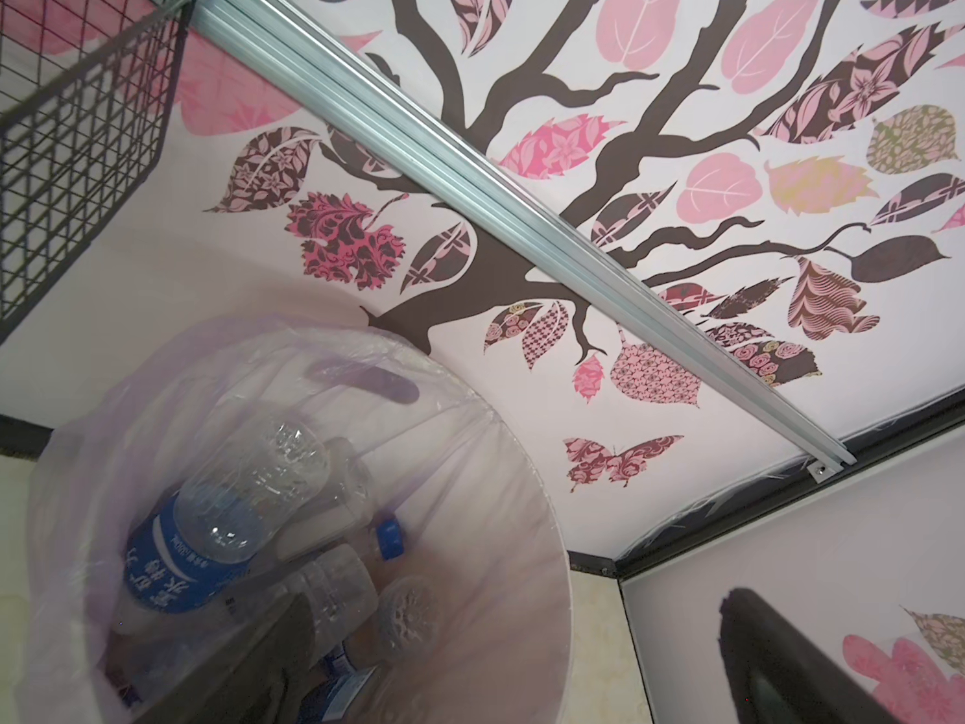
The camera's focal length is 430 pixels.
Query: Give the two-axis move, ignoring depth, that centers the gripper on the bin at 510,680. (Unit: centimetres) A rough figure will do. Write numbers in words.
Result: right by zero centimetres, then down by twenty centimetres
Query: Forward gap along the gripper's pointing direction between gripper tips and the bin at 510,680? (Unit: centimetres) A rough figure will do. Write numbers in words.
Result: eleven centimetres
